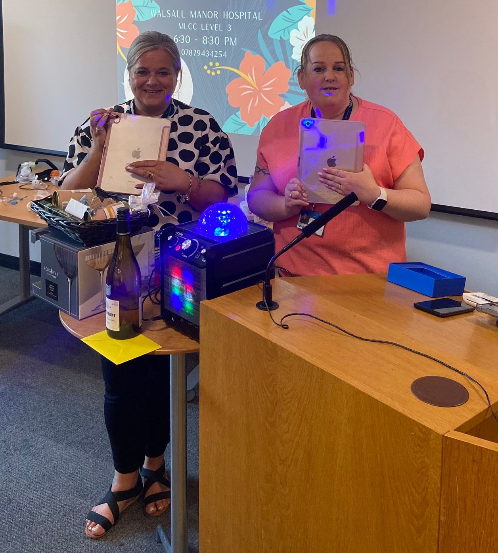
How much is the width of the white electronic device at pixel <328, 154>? Maybe 0.19 metres.
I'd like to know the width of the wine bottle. 0.09 metres or so.
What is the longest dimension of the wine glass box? Looks like 0.33 metres.
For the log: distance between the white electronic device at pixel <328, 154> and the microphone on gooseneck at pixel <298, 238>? Roughly 0.50 metres in a straight line.
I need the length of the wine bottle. It measures roughly 0.34 metres.
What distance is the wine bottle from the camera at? Looks like 2.18 metres.
